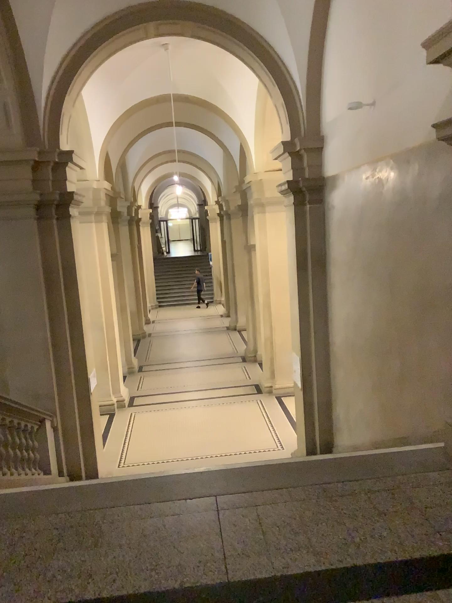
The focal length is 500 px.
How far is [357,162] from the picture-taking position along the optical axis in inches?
186

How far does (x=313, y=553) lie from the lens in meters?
2.25

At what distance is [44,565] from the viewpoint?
2293 millimetres

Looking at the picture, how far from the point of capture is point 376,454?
10.1 ft

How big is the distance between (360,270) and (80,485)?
329 cm

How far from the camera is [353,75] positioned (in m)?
4.52

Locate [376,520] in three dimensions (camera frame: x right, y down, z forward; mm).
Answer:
(732, 1079, 2453)

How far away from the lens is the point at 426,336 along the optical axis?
3980 mm

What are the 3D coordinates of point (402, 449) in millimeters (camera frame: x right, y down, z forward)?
(1109, 948, 3168)

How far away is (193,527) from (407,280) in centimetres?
264

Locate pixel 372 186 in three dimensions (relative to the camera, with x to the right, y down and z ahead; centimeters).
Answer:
(134, -105, 463)

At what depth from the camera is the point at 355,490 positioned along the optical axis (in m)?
2.75

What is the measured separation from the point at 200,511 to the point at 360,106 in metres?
3.65

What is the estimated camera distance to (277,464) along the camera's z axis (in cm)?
305

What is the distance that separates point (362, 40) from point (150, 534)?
419cm

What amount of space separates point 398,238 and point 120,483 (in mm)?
2891

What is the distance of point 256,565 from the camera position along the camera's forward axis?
7.21 feet
